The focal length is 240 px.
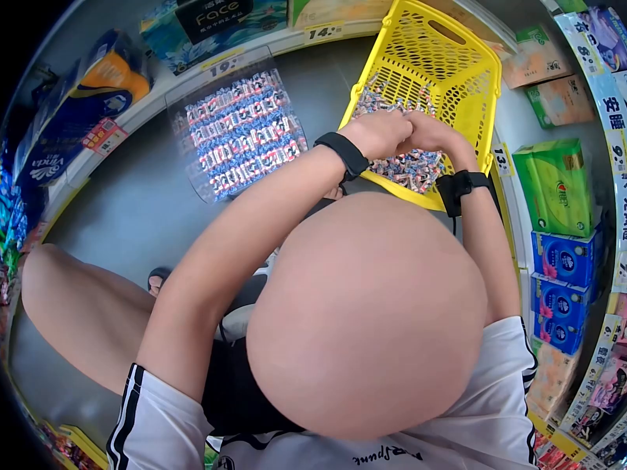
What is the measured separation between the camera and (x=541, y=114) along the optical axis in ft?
1.468

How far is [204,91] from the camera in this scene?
48.7cm

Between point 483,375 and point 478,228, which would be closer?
point 483,375

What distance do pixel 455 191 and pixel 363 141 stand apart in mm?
168

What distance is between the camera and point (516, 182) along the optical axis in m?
0.500

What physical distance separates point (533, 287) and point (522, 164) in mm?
427

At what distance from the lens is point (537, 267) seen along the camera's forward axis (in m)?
0.550

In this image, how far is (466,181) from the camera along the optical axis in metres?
0.275

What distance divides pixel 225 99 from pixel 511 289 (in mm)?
671

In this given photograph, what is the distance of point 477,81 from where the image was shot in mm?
418

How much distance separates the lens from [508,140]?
0.481m

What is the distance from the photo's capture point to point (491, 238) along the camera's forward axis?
0.242 m

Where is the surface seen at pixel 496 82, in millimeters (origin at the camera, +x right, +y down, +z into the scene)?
(400, -367, 349)

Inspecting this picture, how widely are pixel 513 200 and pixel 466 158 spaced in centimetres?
43.4

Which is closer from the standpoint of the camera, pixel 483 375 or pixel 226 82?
pixel 483 375

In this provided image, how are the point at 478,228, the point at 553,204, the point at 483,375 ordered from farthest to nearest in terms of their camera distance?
the point at 553,204, the point at 478,228, the point at 483,375

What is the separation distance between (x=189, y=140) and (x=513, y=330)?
709 millimetres

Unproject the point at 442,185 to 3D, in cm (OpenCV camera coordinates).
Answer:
(20.5, -8.2, 34.4)

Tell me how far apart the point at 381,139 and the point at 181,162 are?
479mm

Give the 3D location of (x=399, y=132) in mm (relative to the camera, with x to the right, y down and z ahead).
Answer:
(114, -144, 297)

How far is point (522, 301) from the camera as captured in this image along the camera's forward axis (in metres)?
0.592

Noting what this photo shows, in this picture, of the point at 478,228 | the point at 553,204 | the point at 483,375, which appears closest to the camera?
the point at 483,375

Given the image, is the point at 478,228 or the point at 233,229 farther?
the point at 478,228
